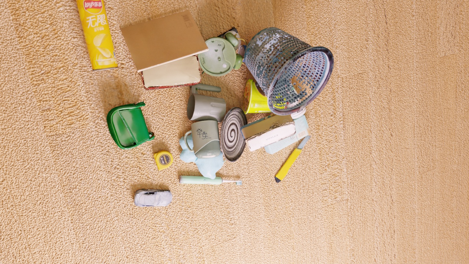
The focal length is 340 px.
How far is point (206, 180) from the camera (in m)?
1.118
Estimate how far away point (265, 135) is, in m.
1.058
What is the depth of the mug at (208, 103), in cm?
105.5
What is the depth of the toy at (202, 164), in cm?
109.3
